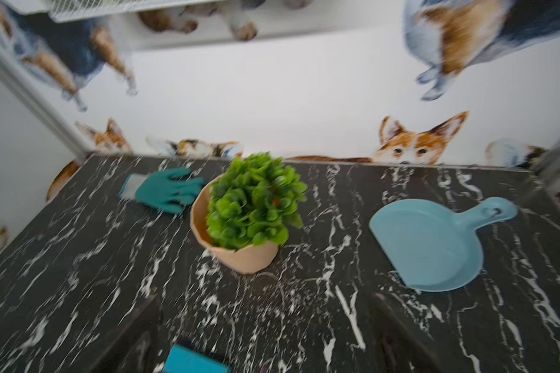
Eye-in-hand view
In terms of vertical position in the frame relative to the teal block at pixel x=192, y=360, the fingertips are further up.
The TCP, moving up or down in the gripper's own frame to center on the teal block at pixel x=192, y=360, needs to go 24.9cm down.
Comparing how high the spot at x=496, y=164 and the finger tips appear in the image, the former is higher.
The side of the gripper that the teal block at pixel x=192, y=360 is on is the left.
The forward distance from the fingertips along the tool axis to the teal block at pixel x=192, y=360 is 10.1cm.
